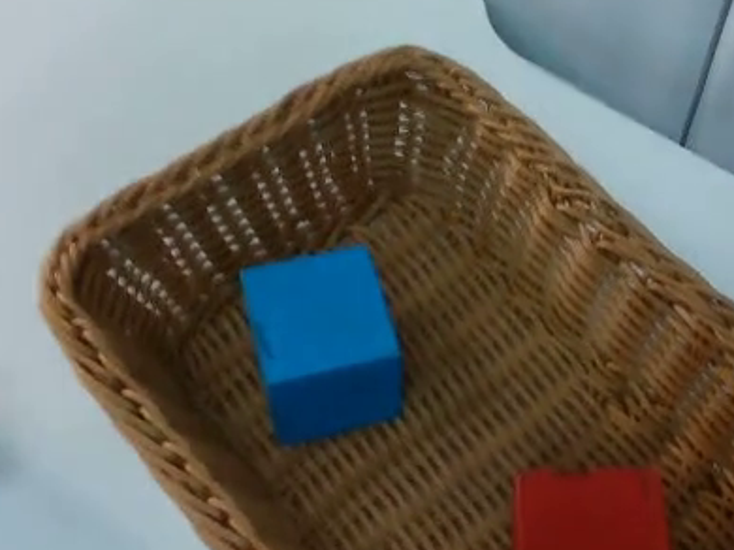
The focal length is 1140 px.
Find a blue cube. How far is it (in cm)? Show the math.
Position in the image: (328, 351)
Opposite edges: (306, 257), (345, 429)
Size in the image = √((345 - 306)² + (429 - 257)²) = 176 px
True size ≈ 6.8 cm
Distance = focal length × true size / size in the image = 1140 × 6.8 / 176 = 44.0 cm
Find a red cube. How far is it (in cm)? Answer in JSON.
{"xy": [591, 532], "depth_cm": 37.2}
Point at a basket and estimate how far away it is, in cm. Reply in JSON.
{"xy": [565, 347], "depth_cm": 46.6}
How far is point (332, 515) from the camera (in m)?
0.431
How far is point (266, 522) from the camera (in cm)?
39.7
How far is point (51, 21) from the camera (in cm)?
56.4
